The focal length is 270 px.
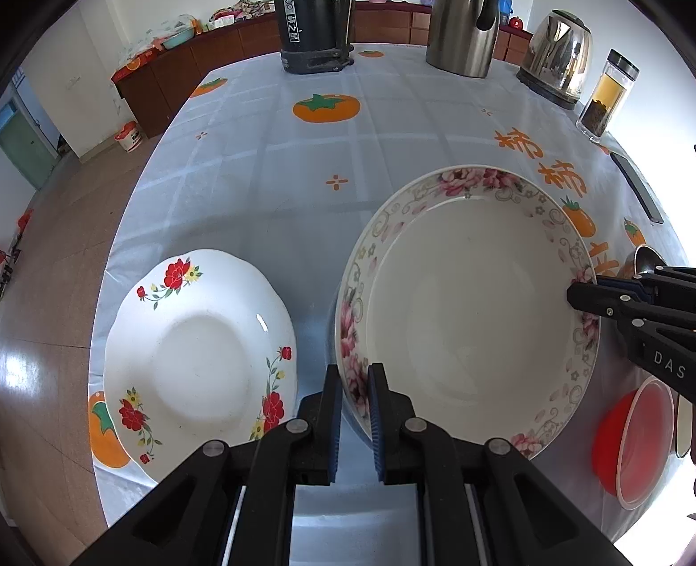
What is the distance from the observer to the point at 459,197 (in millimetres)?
146

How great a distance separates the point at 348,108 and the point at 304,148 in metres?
0.102

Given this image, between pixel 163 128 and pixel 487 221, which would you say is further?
pixel 163 128

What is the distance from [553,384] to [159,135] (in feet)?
9.997

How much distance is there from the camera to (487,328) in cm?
14.9

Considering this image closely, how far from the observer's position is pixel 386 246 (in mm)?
143

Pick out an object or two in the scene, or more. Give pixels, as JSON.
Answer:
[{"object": "electric kettle", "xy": [559, 56]}, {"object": "steel bowl", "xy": [648, 258]}, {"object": "red plastic bowl", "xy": [634, 445]}, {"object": "steel jug", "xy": [461, 34]}, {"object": "black thermos", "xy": [314, 34]}, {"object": "dark phone", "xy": [636, 185]}]

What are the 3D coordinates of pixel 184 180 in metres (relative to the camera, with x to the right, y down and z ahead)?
(-0.198, -0.128, 0.274)

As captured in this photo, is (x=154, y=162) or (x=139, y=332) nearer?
(x=139, y=332)

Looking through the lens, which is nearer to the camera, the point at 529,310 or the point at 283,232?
the point at 529,310

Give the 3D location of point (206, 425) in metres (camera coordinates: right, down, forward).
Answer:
(-0.104, 0.102, 0.161)

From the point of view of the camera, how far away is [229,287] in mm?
187

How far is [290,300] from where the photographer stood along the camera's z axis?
20.0 cm

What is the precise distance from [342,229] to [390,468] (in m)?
0.191

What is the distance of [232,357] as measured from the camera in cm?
18.2

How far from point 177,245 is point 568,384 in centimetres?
34.8

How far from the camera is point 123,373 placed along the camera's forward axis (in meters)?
0.160

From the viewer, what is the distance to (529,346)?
146 millimetres
